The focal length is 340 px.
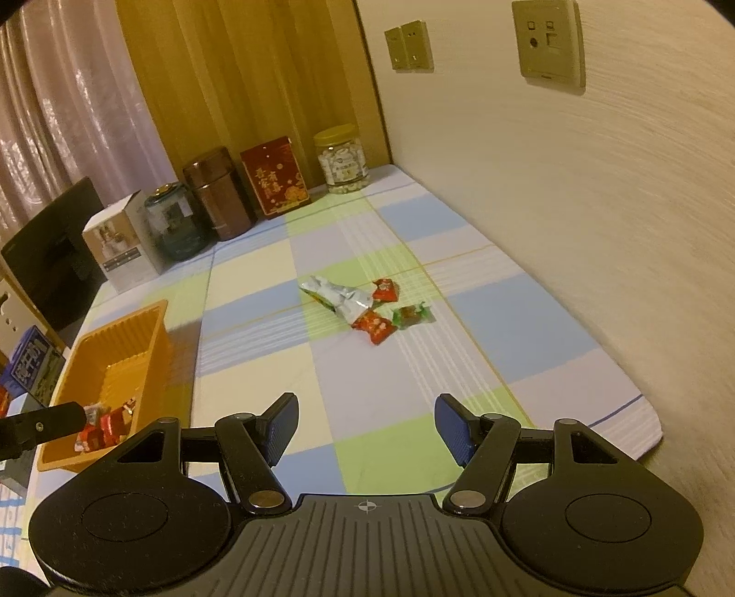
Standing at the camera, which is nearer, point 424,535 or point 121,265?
point 424,535

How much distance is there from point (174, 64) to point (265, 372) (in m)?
0.689

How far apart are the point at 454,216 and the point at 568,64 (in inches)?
14.41

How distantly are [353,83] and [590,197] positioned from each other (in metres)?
0.630

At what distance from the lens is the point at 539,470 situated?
0.223m

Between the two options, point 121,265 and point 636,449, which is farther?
point 121,265

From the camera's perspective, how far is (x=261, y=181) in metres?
0.661

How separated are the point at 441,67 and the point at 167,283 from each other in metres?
0.657

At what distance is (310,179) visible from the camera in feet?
2.567

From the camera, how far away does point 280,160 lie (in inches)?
25.41

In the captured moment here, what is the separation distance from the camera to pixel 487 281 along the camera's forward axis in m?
0.427

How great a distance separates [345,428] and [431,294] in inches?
8.04

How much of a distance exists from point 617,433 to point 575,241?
0.199 m

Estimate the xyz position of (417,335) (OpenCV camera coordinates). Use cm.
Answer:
(5.9, 2.0, 38.8)

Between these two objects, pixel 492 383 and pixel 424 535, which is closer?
pixel 424 535

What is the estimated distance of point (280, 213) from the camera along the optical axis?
0.722 meters

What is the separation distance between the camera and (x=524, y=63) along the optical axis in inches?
9.56

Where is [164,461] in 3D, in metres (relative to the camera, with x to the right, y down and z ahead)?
(-0.045, 0.032, 0.063)

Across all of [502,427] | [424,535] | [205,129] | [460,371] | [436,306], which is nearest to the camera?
[424,535]

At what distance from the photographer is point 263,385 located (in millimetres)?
387

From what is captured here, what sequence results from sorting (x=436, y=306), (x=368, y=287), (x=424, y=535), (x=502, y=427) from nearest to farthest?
(x=424, y=535), (x=502, y=427), (x=436, y=306), (x=368, y=287)

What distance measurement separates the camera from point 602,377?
284mm

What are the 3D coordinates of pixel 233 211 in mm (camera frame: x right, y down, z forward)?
(-285, -229, 680)
